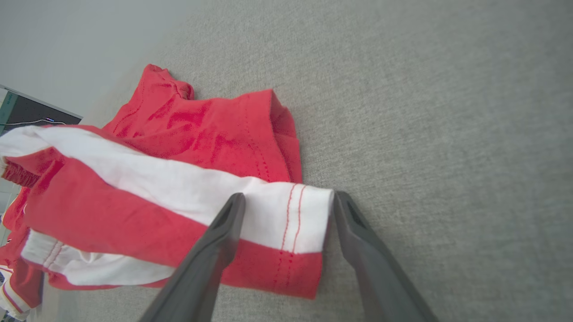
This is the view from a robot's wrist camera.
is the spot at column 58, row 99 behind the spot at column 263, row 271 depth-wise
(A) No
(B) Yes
(B)

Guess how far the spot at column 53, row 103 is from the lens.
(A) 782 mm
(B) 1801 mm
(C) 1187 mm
(A)

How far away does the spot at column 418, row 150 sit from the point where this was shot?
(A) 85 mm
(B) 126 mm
(A)

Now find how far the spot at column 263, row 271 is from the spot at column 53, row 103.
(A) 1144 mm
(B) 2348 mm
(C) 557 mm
(A)

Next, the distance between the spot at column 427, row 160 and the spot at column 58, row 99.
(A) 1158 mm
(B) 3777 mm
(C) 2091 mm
(A)

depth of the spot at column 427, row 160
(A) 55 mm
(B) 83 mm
(B)

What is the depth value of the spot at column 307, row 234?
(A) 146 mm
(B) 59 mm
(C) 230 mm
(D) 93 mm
(D)

